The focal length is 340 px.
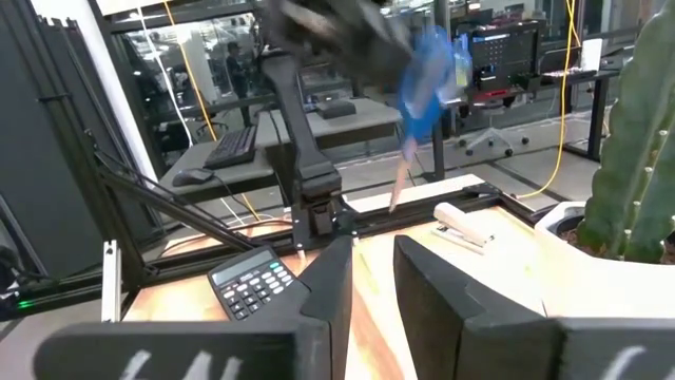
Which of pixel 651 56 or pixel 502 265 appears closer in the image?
pixel 651 56

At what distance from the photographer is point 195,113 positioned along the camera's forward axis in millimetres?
3526

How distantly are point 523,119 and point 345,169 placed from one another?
201.5 cm

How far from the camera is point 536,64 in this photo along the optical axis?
2250mm

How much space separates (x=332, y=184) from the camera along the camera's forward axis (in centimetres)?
62.5

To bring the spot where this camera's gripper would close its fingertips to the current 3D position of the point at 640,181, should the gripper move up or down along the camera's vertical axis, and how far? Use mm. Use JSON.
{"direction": "up", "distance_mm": 26}

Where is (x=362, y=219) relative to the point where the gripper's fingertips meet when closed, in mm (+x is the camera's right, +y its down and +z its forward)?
(28, 43, 617)

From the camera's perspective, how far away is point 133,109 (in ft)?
10.657

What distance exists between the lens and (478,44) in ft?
7.116

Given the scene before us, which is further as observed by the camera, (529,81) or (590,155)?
(590,155)

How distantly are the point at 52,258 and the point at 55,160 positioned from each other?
698mm

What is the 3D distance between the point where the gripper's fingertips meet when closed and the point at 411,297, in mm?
27

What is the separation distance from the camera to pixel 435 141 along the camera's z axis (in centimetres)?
278.1

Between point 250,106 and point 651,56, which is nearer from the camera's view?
point 651,56

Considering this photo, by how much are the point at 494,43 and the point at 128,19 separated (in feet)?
10.585

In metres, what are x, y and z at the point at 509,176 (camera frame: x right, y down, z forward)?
(1.386, -0.109, 2.847)

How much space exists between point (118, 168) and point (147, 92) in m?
3.360

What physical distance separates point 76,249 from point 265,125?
2.258 metres

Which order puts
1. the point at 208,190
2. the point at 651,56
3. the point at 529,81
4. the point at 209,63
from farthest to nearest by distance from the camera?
the point at 209,63
the point at 529,81
the point at 208,190
the point at 651,56

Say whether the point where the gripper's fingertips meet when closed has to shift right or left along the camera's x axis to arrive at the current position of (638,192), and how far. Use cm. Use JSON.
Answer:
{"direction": "right", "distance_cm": 24.8}

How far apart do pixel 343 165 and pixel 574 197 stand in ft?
7.056

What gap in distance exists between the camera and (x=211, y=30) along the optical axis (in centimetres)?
331.9

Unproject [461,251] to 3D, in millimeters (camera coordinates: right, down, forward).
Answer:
(203, 107, 590)

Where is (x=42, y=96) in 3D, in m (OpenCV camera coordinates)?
(-0.447, -0.138, 0.500)

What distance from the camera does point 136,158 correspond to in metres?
3.180

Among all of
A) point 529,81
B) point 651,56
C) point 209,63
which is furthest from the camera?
point 209,63

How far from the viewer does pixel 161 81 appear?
3.374 m
